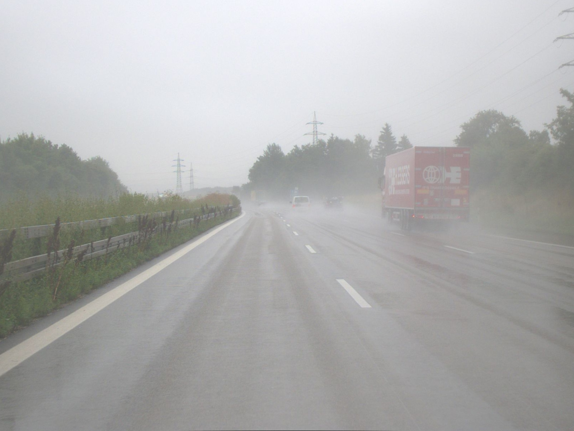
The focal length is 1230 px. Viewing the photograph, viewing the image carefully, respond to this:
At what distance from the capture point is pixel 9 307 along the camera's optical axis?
1472 centimetres

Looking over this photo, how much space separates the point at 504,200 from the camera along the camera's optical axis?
184ft

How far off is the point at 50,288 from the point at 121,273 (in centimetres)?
607

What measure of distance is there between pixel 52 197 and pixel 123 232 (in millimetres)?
5854

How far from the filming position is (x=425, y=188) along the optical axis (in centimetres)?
5631

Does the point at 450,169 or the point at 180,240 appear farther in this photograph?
the point at 450,169

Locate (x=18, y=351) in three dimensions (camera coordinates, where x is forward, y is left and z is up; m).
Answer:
(12.31, 2.69, -1.36)

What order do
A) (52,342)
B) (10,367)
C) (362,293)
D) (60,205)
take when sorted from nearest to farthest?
(10,367)
(52,342)
(362,293)
(60,205)

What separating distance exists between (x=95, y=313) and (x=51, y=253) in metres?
3.20

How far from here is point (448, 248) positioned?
56.4m

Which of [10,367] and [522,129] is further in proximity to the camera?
[522,129]

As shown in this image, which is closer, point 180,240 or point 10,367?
point 10,367

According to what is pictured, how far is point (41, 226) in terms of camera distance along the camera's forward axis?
777 inches

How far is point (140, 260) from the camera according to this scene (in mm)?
26359

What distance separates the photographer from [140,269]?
2593cm

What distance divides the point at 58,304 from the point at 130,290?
4377 millimetres

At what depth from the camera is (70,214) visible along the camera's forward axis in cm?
2320

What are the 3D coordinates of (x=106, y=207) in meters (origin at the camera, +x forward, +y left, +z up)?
(27.81, 4.10, 0.18)

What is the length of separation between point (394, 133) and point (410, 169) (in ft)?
5.98

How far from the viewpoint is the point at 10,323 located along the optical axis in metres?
13.7

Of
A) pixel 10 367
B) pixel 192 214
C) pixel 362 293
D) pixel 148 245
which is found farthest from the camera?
pixel 192 214

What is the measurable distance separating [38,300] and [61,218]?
232 inches

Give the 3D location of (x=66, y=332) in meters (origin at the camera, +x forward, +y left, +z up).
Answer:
(14.17, 2.54, -1.33)
